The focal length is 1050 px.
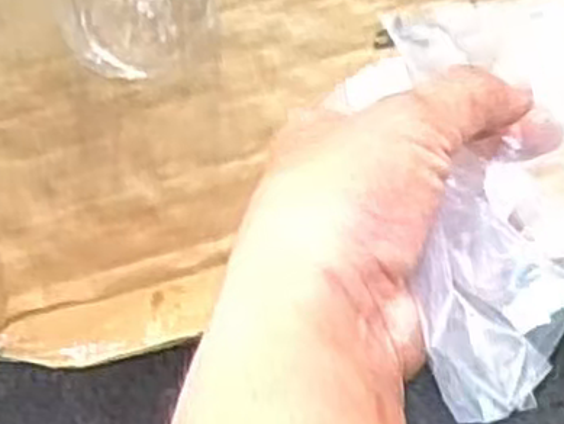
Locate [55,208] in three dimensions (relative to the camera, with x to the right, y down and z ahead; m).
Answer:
(-0.097, -0.001, 0.458)

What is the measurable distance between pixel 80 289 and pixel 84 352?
0.194 ft

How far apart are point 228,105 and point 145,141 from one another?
0.04m

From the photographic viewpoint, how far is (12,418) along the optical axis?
48.1cm

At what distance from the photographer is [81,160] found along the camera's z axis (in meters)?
0.45

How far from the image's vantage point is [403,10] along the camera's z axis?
44.0cm

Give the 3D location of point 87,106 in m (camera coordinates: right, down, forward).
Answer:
(-0.082, -0.044, 0.450)

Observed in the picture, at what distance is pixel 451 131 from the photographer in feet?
1.05

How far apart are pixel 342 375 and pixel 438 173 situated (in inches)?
2.84

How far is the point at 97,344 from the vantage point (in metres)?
0.41

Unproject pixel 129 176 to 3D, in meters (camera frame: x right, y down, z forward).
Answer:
(-0.065, -0.015, 0.455)

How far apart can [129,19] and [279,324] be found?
0.689 feet

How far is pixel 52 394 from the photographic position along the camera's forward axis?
0.47 meters

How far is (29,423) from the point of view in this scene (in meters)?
0.48

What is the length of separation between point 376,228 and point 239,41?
0.574ft

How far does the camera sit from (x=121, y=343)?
1.343 ft

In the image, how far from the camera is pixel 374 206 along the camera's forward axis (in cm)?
29.5
